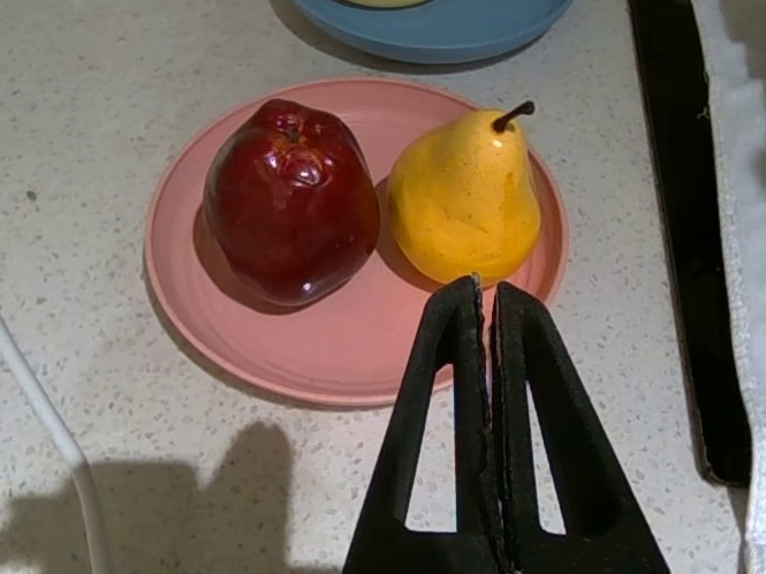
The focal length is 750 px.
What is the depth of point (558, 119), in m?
0.442
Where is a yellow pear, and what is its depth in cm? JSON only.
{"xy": [461, 188], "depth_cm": 30.8}
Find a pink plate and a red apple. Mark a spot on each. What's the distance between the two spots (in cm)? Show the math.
Pink plate: pixel (323, 352), depth ≈ 33.4 cm
Red apple: pixel (292, 211), depth ≈ 28.9 cm
Gap in the image plane ≈ 5.5 cm
Depth gap = 33.4 - 28.9 = 4.5 cm
Distance = sqrt(gap in the image plane^2 + depth gap^2) = sqrt(5.5^2 + 4.5^2) = 7.1 cm
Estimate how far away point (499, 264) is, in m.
0.332
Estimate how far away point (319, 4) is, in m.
0.462
